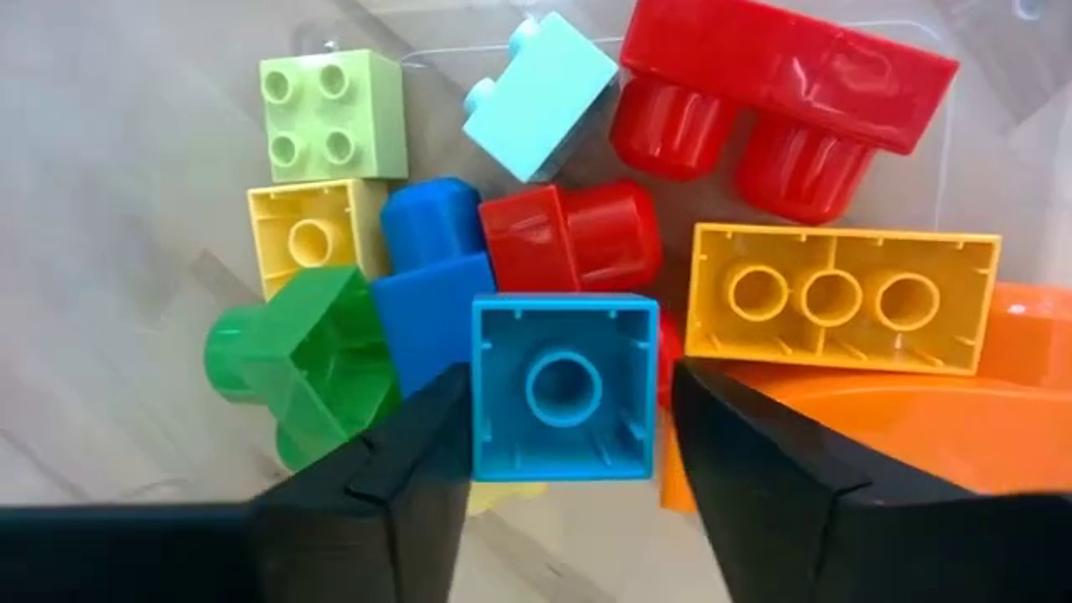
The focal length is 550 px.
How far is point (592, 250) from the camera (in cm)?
12.9
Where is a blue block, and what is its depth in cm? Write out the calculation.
Pixel: (563, 345)
Opposite edges: (564, 295), (564, 479)
Size in the image = 479 - 295 = 184 px
Actual size ≈ 3.2 cm
Depth = focal length × actual size / size in the image = 550 × 3.2 / 184 = 9.6 cm
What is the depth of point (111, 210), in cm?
18.6
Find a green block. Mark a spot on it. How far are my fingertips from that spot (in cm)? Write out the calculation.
Where the fingertips would meet: pixel (585, 395), depth ≈ 10.9 cm
Green block: pixel (329, 92), depth ≈ 14.1 cm
Ahead = object depth - fingertip depth = 14.1 - 10.9 = 3.2 cm
Right of the fingertips ≈ -6.4 cm
Down from the fingertips ≈ -7.3 cm
Straight-line distance = √(ahead² + right² + down²) = √(3.2² + (-6.4)² + (-7.3)²) = 10.2 cm
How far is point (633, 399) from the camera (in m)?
0.10
